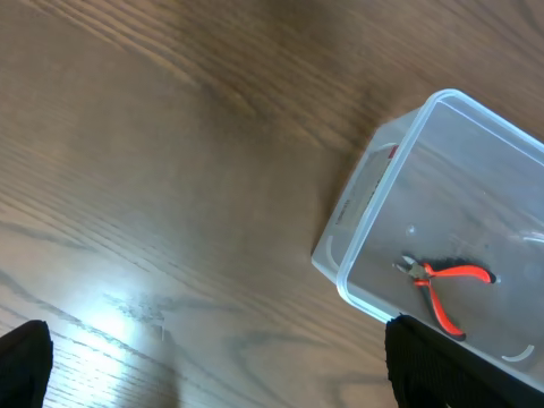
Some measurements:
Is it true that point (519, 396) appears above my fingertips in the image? no
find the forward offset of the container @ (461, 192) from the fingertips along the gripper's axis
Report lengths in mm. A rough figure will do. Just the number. 285
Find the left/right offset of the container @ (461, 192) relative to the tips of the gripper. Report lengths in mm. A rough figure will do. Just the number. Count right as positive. 246
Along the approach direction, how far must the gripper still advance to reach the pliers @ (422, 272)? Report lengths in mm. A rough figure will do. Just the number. 245
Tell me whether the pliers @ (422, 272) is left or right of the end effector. right
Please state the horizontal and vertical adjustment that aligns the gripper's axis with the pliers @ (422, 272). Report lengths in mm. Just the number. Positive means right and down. [201, 162]
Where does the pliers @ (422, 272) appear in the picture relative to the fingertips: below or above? above
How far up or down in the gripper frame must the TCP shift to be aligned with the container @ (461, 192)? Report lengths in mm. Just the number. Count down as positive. 87
